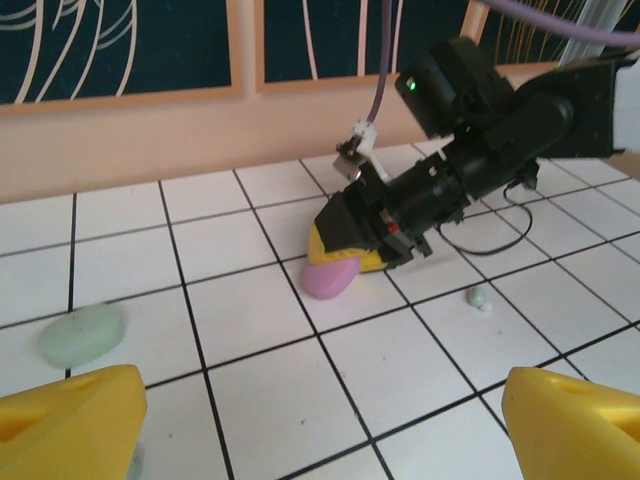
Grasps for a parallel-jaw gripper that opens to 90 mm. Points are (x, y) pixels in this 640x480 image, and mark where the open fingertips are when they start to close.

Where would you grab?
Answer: [[50, 318], [124, 366]]

